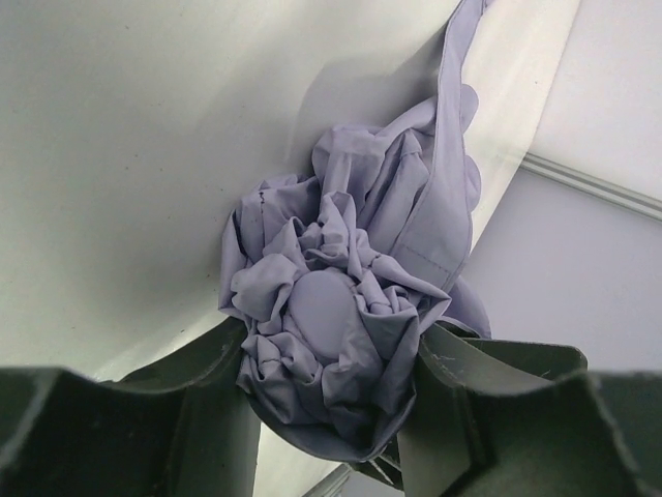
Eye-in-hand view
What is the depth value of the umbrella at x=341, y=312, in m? The depth is 0.100 metres.
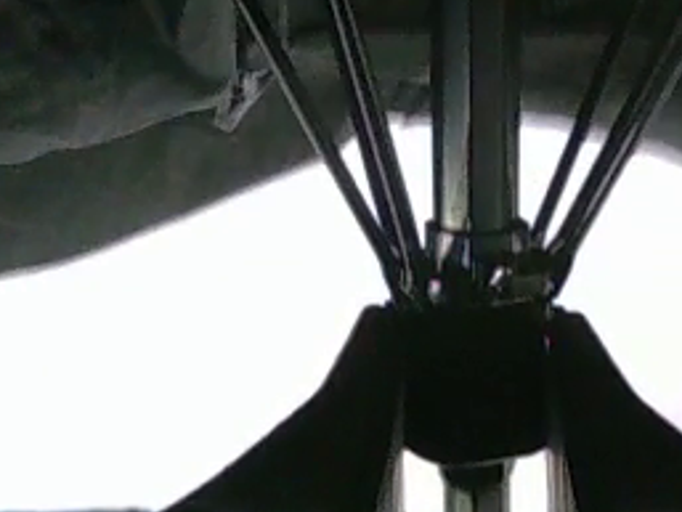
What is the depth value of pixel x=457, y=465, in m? The depth is 0.128 metres.
